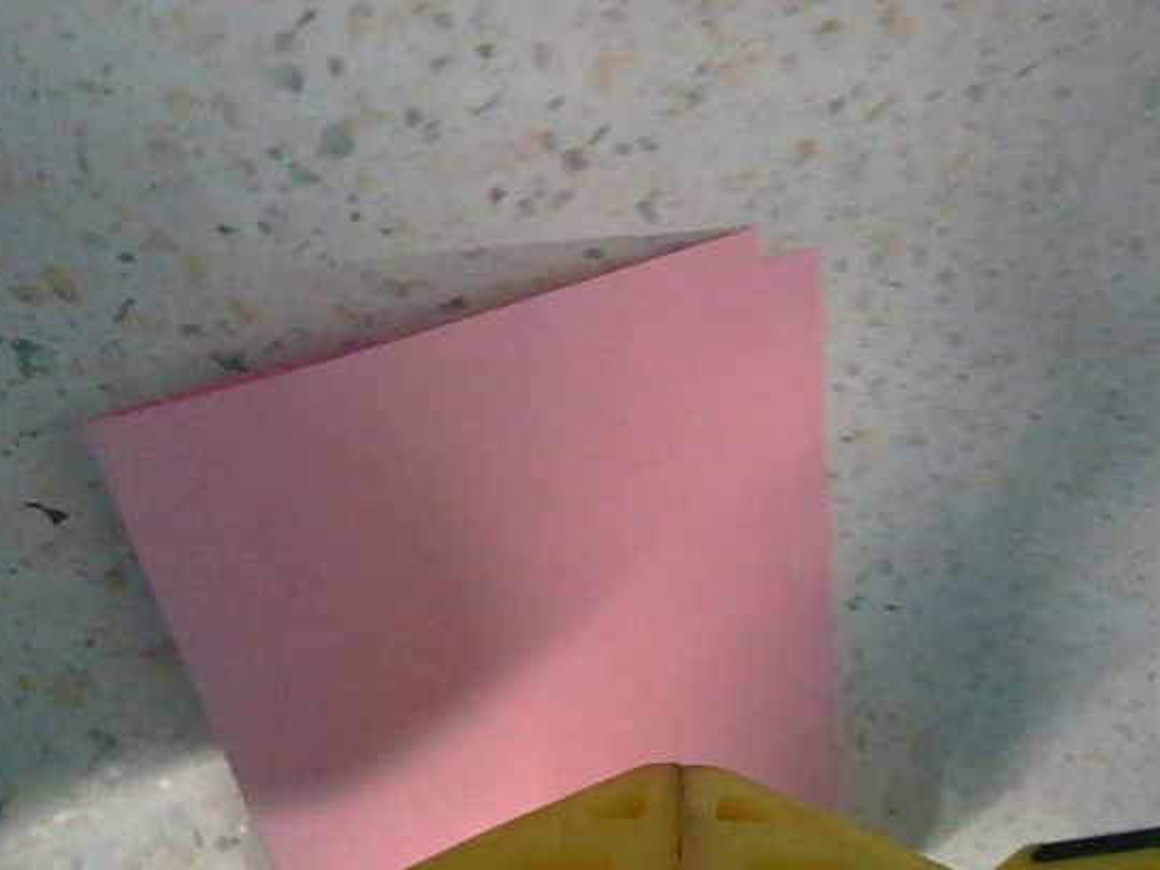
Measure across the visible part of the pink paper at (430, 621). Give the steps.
Real size: about 10.1 cm
Edge pixels: (198, 689), (825, 507)
Size in the image = sqrt((825 - 198)^2 + (689 - 507)^2) = 653 px
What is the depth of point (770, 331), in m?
0.131
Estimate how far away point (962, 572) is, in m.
0.183
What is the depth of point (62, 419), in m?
0.080
